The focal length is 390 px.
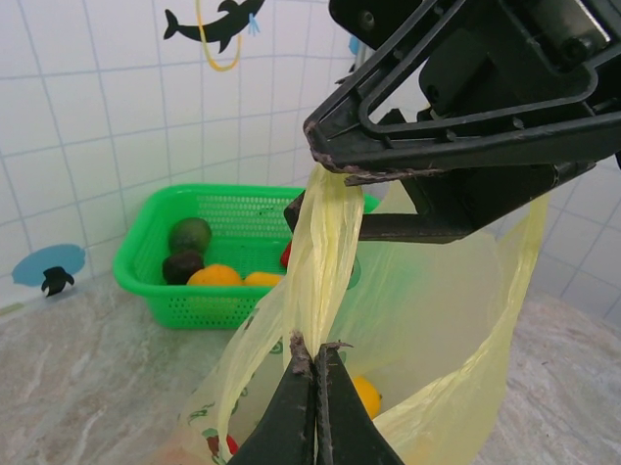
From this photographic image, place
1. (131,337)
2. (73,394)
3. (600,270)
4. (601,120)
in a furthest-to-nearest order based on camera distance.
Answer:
(600,270) → (131,337) → (73,394) → (601,120)

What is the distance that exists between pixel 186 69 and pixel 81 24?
14.2 cm

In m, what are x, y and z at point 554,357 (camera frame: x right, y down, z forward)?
(0.332, 0.170, 0.516)

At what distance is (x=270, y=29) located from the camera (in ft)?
2.054

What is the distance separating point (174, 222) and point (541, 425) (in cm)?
56.2

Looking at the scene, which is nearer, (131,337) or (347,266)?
(347,266)

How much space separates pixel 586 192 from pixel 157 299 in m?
0.666

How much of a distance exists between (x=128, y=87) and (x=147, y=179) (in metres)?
0.136

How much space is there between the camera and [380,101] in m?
0.097

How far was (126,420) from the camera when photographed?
38.7 centimetres

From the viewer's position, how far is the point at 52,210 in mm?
504

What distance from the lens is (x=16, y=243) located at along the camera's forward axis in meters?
0.488

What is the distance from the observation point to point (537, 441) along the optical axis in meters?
0.412

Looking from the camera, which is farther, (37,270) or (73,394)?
(37,270)

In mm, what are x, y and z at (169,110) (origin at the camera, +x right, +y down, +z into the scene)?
(-207, -180, 562)

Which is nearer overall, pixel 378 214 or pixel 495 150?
pixel 495 150

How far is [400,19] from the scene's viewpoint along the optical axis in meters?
0.164

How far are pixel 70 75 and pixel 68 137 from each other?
0.075 m

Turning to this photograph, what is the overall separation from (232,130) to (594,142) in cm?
62.3

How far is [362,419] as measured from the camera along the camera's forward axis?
0.061m

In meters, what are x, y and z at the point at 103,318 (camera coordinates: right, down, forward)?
(-0.271, 0.113, 0.497)

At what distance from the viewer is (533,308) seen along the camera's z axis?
59.9cm

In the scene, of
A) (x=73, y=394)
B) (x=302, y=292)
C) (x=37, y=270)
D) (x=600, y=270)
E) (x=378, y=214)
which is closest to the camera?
(x=302, y=292)
